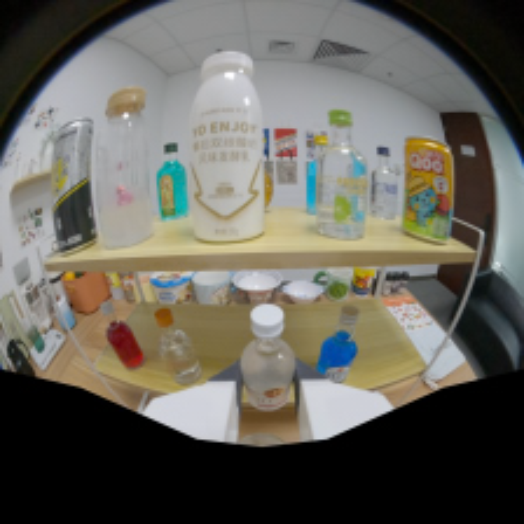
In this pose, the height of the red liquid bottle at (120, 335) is 9.3 centimeters.
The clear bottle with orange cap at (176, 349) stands 9.8 centimeters high.
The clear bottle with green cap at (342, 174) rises 26.0 centimeters from the shelf.
